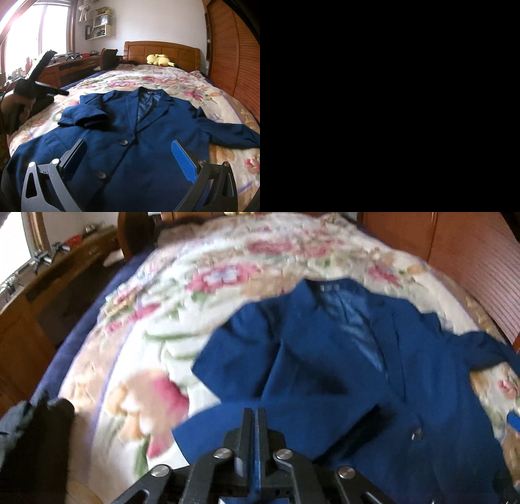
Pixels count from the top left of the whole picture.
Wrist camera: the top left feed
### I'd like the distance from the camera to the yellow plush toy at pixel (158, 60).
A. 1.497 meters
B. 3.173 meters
A

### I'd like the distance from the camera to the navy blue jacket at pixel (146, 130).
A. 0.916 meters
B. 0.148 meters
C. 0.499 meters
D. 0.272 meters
D

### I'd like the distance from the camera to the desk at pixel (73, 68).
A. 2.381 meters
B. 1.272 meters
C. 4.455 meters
B

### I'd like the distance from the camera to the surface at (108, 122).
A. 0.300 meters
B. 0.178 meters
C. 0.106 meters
A

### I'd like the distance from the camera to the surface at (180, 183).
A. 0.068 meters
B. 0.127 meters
B

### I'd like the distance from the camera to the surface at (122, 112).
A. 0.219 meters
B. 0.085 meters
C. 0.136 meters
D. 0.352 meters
D

